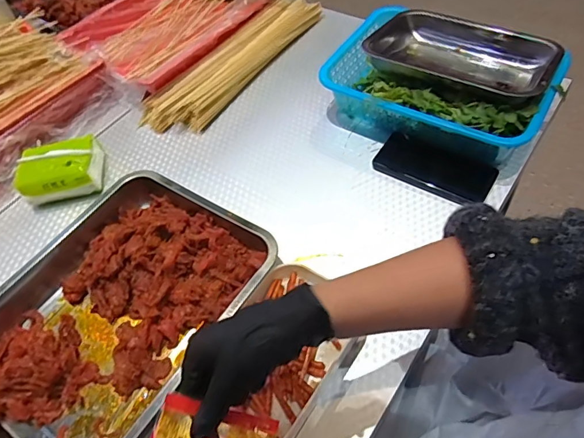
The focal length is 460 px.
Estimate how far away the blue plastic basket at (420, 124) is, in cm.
68.9
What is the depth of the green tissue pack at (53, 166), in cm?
66.7
